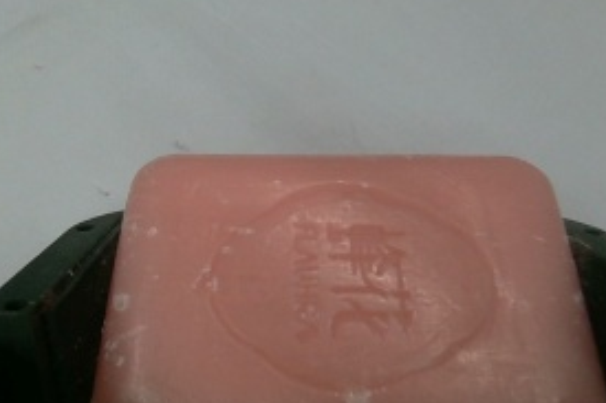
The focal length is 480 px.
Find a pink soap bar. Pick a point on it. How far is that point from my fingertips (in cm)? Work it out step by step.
Where the fingertips would meet: pixel (328, 250), depth ≈ 11.2 cm
Pink soap bar: pixel (347, 333), depth ≈ 6.9 cm
Forward = object depth - fingertip depth = 6.9 - 11.2 = -4.3 cm
Right of the fingertips ≈ -0.1 cm
Down from the fingertips ≈ 0.9 cm
Total distance = sqrt(forward^2 + right^2 + down^2) = sqrt((-4.3)^2 + (-0.1)^2 + 0.9^2) = 4.4 cm
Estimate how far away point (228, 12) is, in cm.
15.0
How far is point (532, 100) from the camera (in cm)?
13.2
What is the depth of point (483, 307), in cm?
7.1
